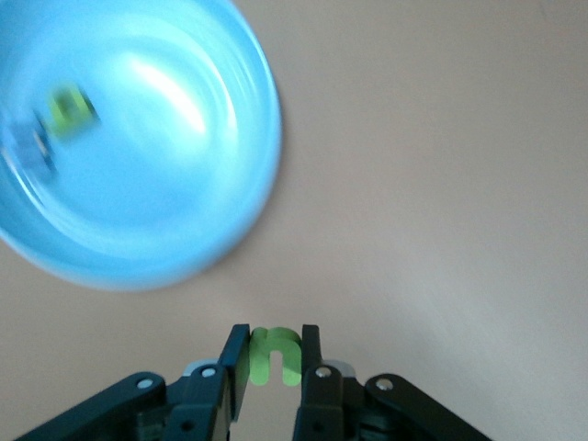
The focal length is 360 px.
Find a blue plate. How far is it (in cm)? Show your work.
Position in the image: (130, 201)
Edges: (5, 144), (279, 144)
Apparent span = 279 - 5 = 274 px
Physical span ~ 17.5 cm
Distance from the camera = focal length * physical span / apparent span = 360 * 17.5 / 274 = 23.0 cm
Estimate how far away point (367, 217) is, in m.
0.252
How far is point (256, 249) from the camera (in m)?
0.250
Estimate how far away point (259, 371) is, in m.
0.156
